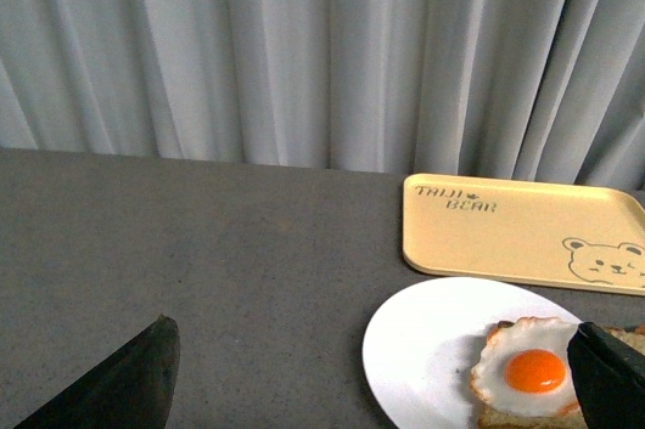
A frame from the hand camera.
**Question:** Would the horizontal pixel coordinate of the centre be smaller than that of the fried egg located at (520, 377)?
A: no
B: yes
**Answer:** B

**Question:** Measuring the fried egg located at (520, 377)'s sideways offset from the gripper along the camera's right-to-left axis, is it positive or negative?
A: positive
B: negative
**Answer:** B

